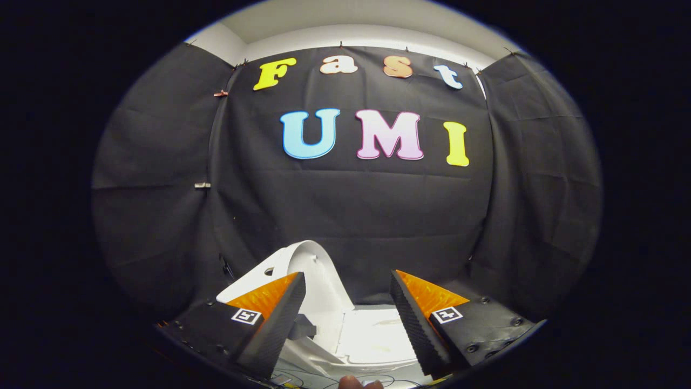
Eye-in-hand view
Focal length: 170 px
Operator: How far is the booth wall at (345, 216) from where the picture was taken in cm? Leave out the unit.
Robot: 89.7
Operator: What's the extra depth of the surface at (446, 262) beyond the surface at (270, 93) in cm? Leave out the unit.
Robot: 16.7
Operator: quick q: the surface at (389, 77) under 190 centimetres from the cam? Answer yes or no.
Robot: yes
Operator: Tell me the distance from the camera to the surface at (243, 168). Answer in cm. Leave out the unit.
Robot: 84.9
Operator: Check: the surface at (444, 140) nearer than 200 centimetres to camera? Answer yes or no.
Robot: yes
